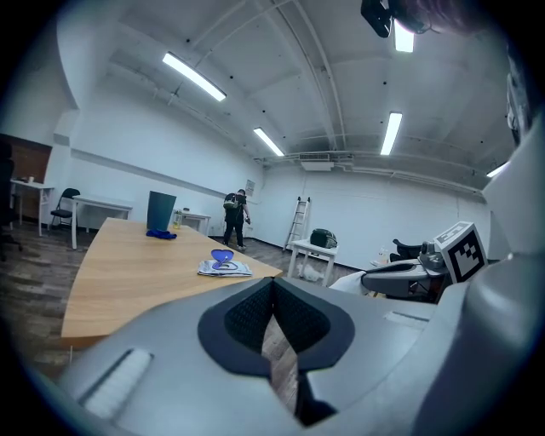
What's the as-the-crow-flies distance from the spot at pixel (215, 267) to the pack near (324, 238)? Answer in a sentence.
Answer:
The distance is about 1.51 m.
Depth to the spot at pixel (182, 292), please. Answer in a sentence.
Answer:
The depth is 0.30 m.
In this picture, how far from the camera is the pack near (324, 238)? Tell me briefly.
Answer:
Around 1.65 m.
